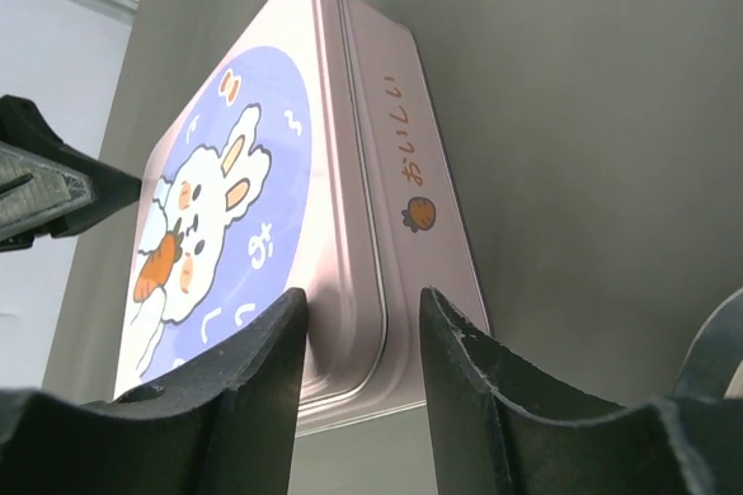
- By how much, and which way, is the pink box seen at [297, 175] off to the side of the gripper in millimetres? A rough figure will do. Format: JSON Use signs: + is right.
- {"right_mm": -22}
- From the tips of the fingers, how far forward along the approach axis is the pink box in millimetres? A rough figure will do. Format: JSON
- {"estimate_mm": 40}
